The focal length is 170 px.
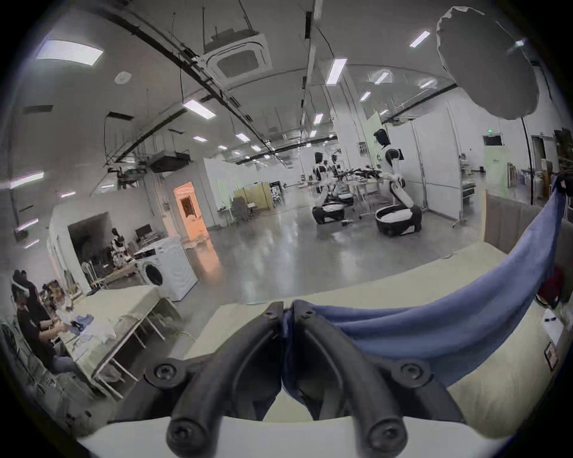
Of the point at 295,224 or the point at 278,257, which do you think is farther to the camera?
the point at 295,224

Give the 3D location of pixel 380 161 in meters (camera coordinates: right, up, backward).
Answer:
(1.368, 1.001, -2.117)

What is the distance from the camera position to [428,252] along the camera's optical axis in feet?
5.11

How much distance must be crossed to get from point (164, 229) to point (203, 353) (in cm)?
724.9

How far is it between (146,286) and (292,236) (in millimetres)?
2778

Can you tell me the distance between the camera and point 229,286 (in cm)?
219.6

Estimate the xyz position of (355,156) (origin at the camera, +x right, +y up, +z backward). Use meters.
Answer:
(2.282, 2.421, -5.022)

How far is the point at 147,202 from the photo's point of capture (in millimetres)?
5684

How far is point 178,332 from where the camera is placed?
1359mm

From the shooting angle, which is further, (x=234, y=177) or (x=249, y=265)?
(x=234, y=177)

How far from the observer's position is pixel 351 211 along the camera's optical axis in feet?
13.18

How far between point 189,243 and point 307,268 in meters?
5.15

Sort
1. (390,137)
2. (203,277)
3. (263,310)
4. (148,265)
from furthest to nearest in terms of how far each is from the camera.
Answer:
1. (390,137)
2. (203,277)
3. (148,265)
4. (263,310)

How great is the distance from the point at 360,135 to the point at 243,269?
537.8cm

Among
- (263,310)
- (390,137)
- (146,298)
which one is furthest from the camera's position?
(390,137)

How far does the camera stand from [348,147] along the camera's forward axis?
5006 mm

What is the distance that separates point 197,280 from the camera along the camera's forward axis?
2.52m

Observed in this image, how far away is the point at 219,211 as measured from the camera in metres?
6.46

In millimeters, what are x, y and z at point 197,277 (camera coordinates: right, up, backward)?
(-1611, -864, -2698)

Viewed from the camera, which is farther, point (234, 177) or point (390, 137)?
point (234, 177)

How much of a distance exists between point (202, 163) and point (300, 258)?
5795 mm

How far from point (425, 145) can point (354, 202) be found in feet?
8.58

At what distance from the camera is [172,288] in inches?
75.42
